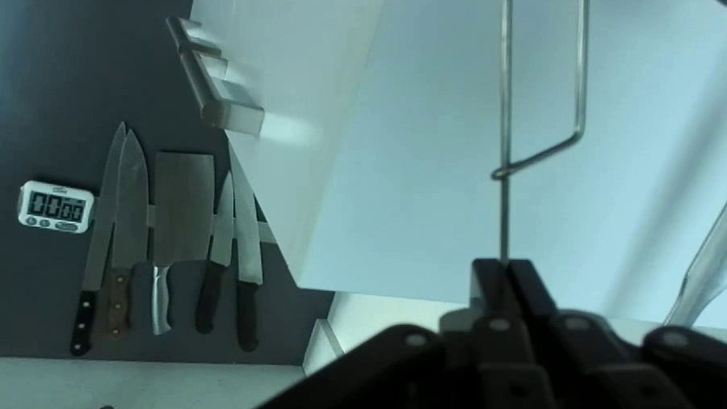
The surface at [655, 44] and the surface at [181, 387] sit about 83.7 cm from each other.
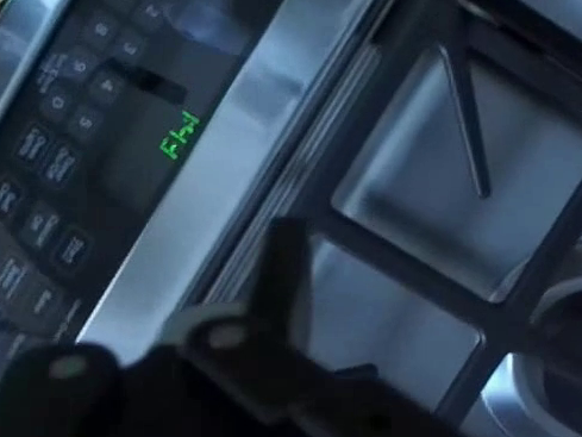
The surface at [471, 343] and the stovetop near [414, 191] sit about 7.0 cm from each other.
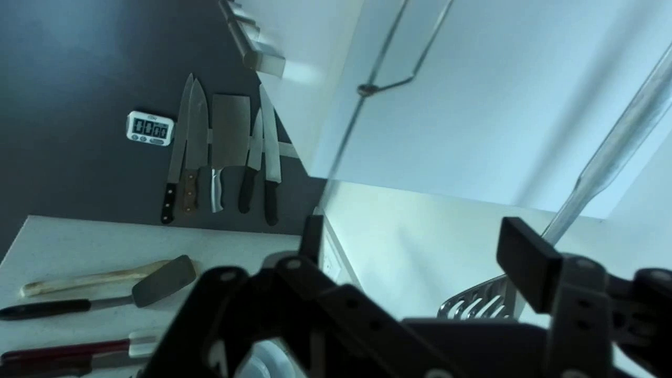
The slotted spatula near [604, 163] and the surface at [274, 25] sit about 33.0 cm from each other.
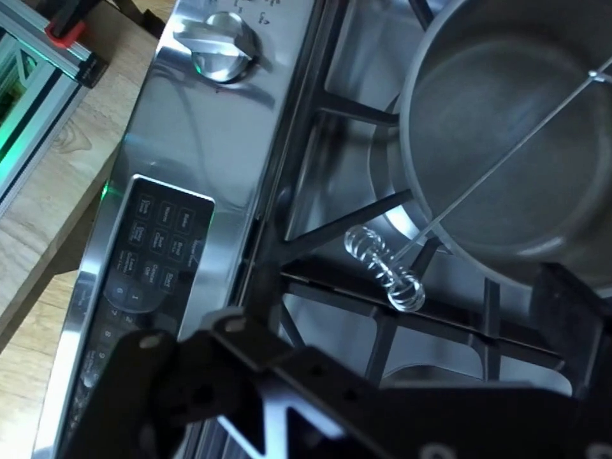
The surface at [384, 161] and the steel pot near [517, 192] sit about 10.7 cm from each other.
